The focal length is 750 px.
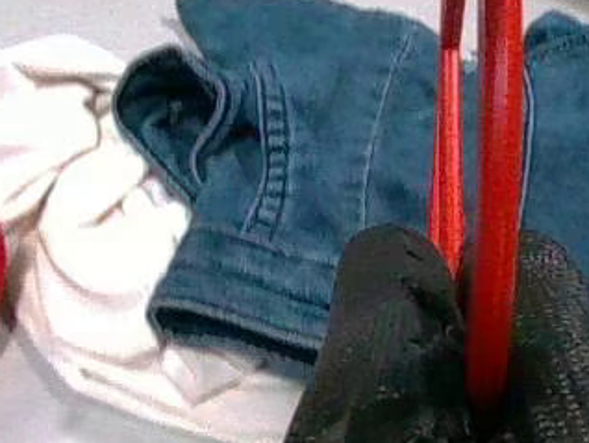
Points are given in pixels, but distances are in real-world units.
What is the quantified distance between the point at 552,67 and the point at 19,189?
0.794 feet

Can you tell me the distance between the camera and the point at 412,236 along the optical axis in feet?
0.27

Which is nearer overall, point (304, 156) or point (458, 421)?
point (458, 421)

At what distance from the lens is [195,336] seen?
23.6 centimetres

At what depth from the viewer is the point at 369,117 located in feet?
1.08

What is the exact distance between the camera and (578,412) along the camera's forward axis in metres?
0.06

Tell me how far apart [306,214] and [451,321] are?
19.8 cm

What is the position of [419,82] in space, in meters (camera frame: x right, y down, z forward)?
(0.060, -0.067, 0.360)

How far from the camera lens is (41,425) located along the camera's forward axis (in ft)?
0.76

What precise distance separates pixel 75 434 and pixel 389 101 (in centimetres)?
19.4

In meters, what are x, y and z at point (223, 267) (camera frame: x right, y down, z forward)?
(-0.021, 0.014, 0.238)

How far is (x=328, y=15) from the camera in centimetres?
47.0

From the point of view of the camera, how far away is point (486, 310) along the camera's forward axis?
61mm

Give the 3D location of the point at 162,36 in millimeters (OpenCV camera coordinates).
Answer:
(-77, -109, 459)

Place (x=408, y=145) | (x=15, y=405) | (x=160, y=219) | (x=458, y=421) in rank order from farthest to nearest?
(x=408, y=145) → (x=160, y=219) → (x=15, y=405) → (x=458, y=421)

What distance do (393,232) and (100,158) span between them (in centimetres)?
22.9

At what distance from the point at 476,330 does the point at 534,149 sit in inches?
10.21

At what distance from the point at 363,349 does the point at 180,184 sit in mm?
231

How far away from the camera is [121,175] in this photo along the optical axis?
11.45 inches

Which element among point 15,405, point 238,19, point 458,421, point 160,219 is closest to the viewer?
point 458,421

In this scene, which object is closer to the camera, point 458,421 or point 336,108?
point 458,421

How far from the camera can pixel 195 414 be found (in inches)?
9.21

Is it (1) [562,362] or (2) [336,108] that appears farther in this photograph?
(2) [336,108]
